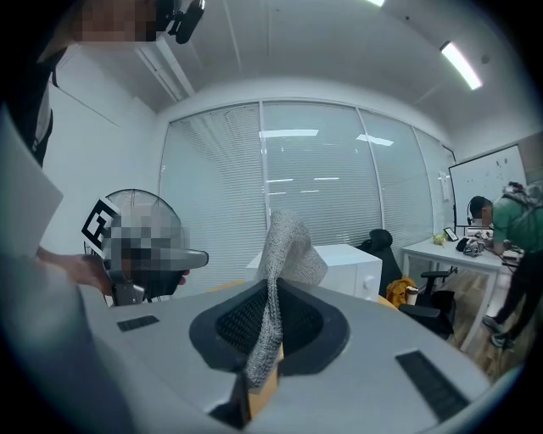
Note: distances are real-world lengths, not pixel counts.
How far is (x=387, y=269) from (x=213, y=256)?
4.882 ft

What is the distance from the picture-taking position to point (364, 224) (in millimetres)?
1019

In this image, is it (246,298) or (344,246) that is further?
(344,246)

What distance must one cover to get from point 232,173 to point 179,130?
0.882 metres

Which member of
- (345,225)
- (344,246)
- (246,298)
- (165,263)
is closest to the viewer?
(246,298)

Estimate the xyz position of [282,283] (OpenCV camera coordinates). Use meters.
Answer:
(0.008, 0.052, 0.094)

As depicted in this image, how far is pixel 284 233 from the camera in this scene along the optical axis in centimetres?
11.9

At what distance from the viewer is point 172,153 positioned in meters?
1.053

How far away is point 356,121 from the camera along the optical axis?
105.3cm

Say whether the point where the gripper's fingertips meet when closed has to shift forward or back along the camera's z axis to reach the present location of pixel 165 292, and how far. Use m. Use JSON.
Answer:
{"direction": "forward", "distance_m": 0.055}

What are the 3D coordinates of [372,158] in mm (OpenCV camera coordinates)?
(1020, -604, 1041)

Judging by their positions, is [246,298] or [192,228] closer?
[246,298]

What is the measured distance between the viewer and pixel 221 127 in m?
1.061

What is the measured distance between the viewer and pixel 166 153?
1054mm

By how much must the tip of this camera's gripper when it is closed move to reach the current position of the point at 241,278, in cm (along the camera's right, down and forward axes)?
(-24.8, 46.4, 90.3)

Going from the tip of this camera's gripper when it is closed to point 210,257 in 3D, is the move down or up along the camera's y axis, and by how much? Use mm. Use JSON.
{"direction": "down", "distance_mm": 291}

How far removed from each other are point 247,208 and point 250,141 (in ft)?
1.988

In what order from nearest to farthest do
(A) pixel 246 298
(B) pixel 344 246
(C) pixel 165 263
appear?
1. (A) pixel 246 298
2. (C) pixel 165 263
3. (B) pixel 344 246

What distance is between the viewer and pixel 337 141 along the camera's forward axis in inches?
41.26

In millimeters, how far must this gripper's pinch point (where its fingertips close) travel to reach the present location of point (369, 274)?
410

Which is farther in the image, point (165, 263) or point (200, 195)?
point (200, 195)

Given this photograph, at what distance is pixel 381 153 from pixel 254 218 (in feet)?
4.852

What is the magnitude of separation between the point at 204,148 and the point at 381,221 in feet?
6.032

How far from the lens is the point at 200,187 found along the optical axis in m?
1.040

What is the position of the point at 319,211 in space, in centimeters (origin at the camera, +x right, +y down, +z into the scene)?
(39.7, -4.9, 102.7)

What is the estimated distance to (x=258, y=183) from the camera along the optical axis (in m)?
1.043

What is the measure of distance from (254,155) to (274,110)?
0.555 m
